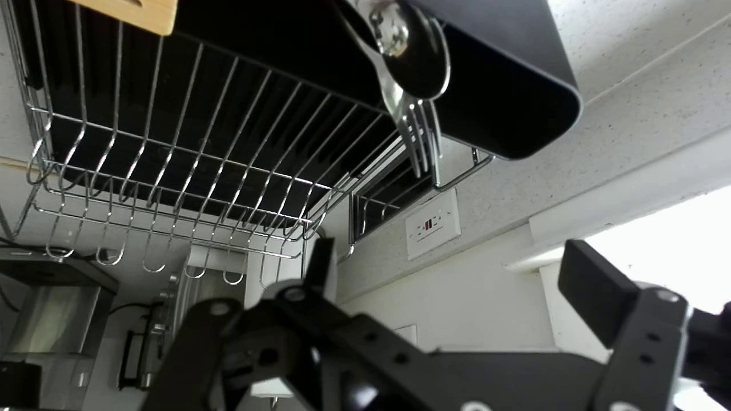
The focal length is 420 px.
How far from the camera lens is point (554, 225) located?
1.616ft

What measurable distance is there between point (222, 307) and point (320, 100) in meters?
0.280

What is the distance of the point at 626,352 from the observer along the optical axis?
0.086 metres

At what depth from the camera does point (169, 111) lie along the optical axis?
37.4 centimetres

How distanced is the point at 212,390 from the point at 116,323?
1380 millimetres

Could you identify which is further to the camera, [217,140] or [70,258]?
[70,258]

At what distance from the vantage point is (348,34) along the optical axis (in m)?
0.211

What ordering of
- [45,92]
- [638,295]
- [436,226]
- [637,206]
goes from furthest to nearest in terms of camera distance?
1. [436,226]
2. [637,206]
3. [45,92]
4. [638,295]

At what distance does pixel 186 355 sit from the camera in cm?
9.0

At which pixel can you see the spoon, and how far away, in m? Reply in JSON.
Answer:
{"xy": [414, 57], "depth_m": 0.171}

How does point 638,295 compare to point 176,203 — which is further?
point 176,203

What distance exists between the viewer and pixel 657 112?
42.1cm

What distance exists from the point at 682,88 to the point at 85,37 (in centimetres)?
51.7

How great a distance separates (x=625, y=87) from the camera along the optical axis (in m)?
0.455

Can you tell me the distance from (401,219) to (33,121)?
1.738 feet

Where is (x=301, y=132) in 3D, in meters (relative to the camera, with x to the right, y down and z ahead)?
(-0.063, -0.070, 0.395)

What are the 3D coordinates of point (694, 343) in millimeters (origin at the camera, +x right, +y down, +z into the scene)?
(86, 36, 111)

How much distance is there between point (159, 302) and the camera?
1.219 meters
